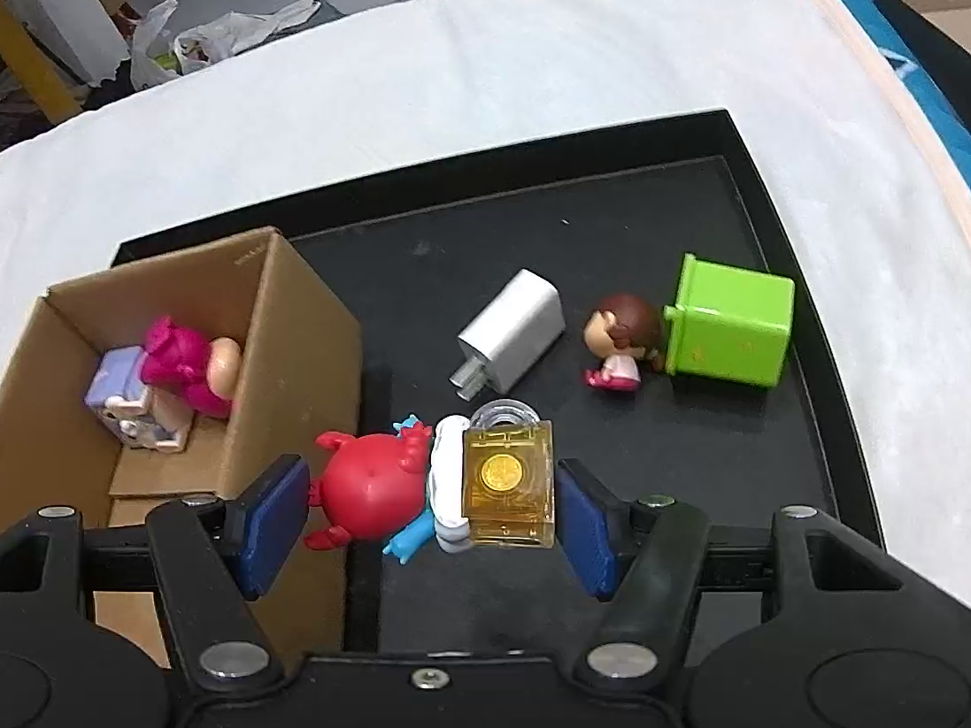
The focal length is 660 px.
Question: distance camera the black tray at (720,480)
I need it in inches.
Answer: ~9.9 in

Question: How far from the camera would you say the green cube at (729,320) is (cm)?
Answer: ~24.1 cm

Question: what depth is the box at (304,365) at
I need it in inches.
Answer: ~10.0 in

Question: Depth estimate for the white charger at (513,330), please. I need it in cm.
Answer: ~28.4 cm

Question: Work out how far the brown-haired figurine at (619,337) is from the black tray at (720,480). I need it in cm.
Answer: ~7.5 cm

